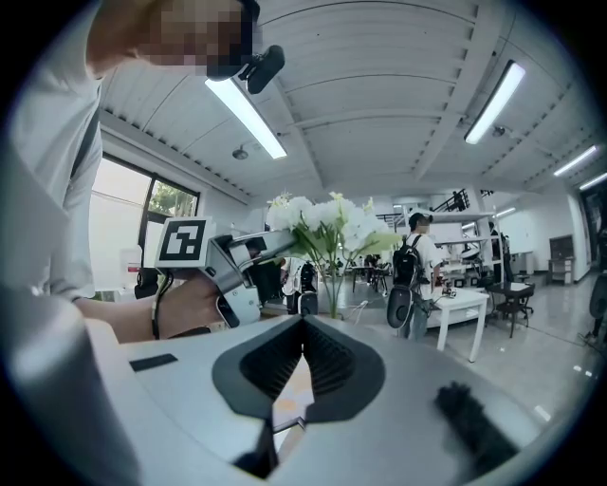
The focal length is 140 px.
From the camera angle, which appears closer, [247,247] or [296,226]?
[247,247]

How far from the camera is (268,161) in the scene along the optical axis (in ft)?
7.33

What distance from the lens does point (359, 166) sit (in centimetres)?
238.5

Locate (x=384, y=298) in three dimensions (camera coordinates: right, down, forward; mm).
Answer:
(1928, 1336, 3100)

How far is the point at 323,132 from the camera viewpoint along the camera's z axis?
165.2cm

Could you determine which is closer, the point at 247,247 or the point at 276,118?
the point at 247,247

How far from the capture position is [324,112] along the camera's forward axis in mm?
1340

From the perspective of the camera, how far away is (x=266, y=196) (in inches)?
128.52

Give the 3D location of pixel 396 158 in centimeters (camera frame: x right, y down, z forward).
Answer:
(158.9, -148.8, 201.6)

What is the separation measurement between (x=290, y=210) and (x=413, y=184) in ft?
10.72

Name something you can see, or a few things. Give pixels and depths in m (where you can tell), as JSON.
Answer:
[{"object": "flowers", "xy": [326, 219], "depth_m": 0.203}, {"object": "vase", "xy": [332, 298]}]

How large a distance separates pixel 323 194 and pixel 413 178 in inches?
74.40

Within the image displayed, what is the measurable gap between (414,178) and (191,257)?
3.38 metres

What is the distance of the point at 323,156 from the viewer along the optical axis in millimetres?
2139

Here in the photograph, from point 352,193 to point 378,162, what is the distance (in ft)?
2.55

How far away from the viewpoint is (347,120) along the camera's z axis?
4.681ft

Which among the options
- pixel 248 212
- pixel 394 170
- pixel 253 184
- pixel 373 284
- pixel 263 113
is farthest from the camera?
pixel 373 284

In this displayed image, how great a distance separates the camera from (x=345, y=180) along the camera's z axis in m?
2.77
